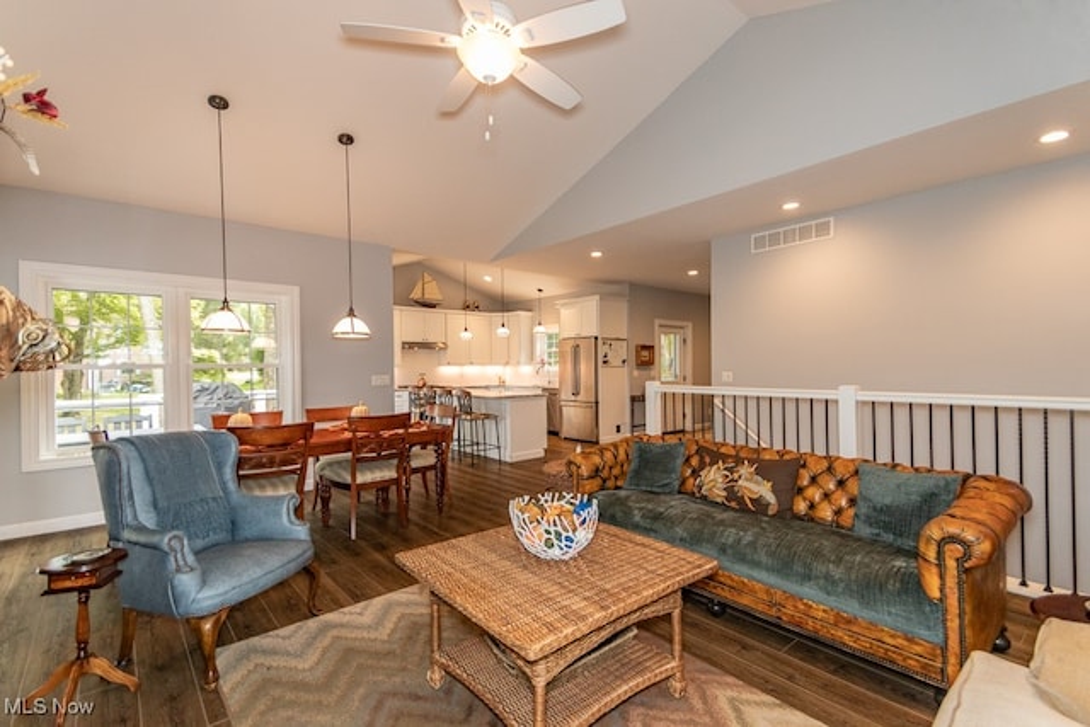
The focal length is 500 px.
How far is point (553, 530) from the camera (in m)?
2.029
